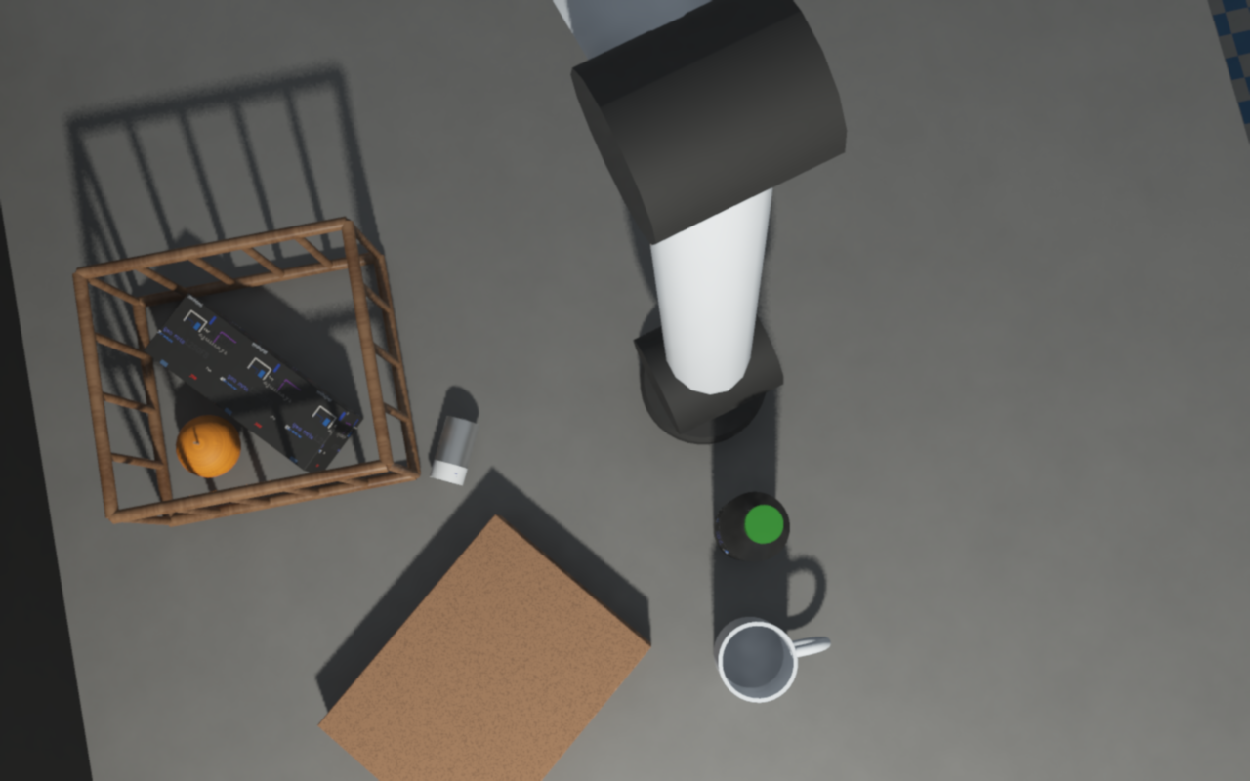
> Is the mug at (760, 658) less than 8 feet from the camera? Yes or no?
Yes
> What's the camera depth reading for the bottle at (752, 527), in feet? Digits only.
3.3
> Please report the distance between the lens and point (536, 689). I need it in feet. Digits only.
3.9
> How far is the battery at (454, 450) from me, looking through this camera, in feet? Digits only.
4.0
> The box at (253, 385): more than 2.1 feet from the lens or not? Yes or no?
Yes
